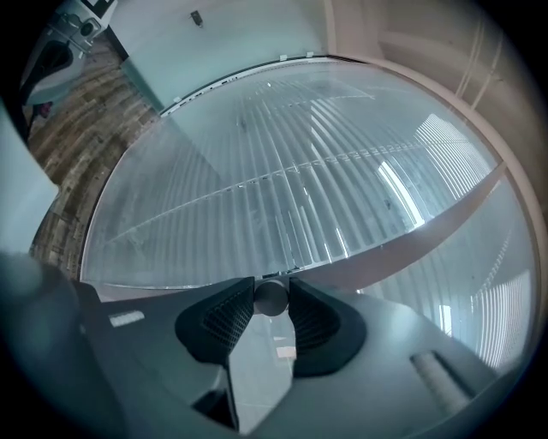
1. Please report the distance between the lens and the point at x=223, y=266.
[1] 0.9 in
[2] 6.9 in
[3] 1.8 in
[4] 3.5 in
2
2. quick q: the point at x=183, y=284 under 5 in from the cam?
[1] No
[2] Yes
1
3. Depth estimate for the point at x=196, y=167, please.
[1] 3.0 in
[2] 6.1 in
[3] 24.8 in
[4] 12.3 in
4
